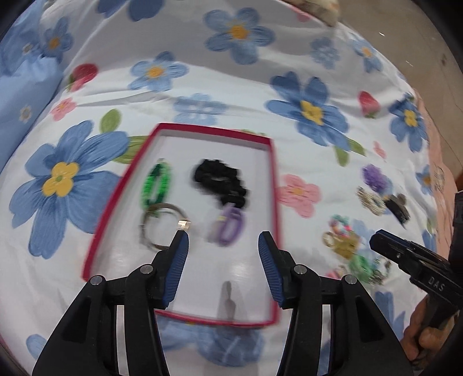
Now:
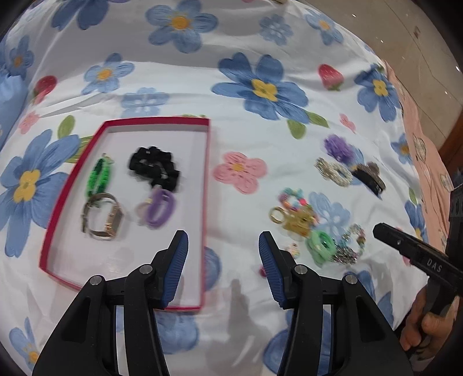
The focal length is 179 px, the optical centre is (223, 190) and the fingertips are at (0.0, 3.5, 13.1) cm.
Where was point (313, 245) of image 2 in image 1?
[354, 267]
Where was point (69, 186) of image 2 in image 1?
[121, 189]
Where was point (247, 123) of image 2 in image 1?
[301, 147]
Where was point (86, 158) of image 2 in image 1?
[139, 160]
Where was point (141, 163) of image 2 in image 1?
[207, 176]
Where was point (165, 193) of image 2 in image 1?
[235, 211]
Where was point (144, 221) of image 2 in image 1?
[214, 238]
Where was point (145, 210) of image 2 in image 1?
[216, 228]
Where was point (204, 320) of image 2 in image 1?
[273, 335]
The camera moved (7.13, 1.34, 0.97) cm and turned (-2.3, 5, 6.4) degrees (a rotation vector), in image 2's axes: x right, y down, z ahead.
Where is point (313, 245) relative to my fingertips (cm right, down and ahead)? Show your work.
In image 1: (354, 267)
Lens distortion: too large to triangulate
Estimated depth ~ 20.2 cm
Right of the camera ~ 11.6 cm
Down from the camera ~ 7.1 cm
From the fingertips = (right, down, depth) - fingertips = (11.6, 7.1, 20.2) - (0.0, 3.5, 13.1) = (11.6, 3.6, 7.1) cm
Would closing now pinch that exact spot? no
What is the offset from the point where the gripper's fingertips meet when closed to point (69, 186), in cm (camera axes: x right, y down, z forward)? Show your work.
In image 1: (121, 189)
Lens distortion: too large to triangulate
Estimated depth ~ 19.3 cm
Right of the camera ~ -22.8 cm
Down from the camera ~ -0.6 cm
From the fingertips = (right, down, depth) - fingertips = (-22.8, -0.6, 19.3) - (0.0, 3.5, 13.1) = (-22.8, -4.1, 6.2) cm
Would closing now pinch that exact spot? no
